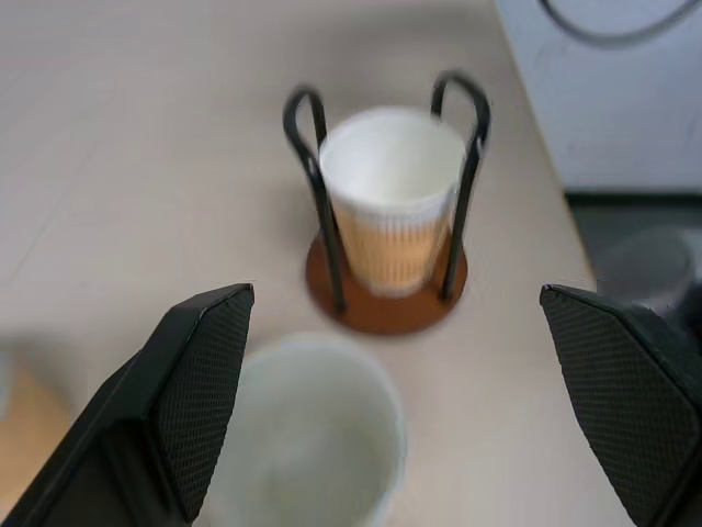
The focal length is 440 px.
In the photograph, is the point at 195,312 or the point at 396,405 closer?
the point at 195,312

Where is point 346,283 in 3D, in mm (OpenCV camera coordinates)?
(-3, 12, 286)

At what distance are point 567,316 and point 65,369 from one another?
0.972ft

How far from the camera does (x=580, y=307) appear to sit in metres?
0.087

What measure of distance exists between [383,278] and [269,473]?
0.410ft

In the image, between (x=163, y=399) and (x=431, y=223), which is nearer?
(x=163, y=399)

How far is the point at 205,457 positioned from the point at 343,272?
219 millimetres

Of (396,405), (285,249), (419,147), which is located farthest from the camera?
(285,249)

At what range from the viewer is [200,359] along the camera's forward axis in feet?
0.238

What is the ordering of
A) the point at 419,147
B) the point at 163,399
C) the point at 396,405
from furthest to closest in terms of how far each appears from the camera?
the point at 419,147, the point at 396,405, the point at 163,399

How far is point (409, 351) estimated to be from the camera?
0.871ft

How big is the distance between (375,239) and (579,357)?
14.9 centimetres

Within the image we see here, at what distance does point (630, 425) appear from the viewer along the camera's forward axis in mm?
71

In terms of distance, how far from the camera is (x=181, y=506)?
0.218ft

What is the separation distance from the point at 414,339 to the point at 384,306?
2.7 cm

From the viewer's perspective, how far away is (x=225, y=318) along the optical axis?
0.280 ft

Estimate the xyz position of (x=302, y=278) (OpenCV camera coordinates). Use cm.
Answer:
(-3.3, 0.9, 29.8)

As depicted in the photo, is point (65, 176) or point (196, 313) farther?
point (65, 176)

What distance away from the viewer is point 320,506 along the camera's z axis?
21.9cm

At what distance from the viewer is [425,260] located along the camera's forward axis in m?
0.251

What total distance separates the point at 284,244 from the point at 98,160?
202 millimetres

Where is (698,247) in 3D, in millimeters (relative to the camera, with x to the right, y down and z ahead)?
(320, -16, 394)

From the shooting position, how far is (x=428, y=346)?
26.7 cm
